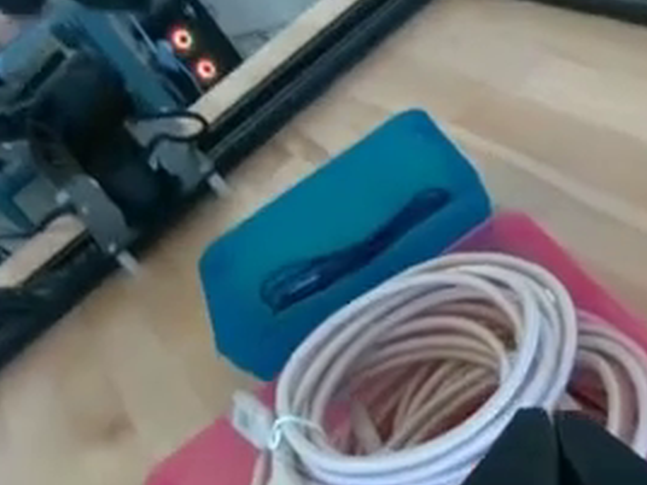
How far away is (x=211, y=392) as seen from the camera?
571mm

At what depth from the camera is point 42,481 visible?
2.002 feet

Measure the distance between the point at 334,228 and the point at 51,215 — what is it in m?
0.504

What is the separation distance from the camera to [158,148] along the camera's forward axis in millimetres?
775

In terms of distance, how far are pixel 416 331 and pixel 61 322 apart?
47.1cm

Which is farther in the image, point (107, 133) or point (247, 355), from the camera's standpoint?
point (107, 133)

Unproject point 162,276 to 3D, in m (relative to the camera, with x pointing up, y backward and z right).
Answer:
(-0.031, -0.720, -0.134)

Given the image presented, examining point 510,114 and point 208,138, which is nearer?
point 510,114

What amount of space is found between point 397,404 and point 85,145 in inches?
17.41

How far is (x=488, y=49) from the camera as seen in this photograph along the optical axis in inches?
26.89

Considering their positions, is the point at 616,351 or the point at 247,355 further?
the point at 247,355

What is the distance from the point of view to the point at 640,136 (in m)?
0.497

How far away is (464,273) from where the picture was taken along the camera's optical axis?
1.208 feet

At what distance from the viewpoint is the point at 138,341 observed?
67.0 cm

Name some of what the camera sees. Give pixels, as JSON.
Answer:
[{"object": "coiled white cable", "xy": [435, 372]}]

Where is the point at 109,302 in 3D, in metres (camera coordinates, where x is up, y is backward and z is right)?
(-0.055, -0.740, -0.183)

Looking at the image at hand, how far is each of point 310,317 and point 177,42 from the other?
2.409 m

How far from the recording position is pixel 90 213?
29.78 inches
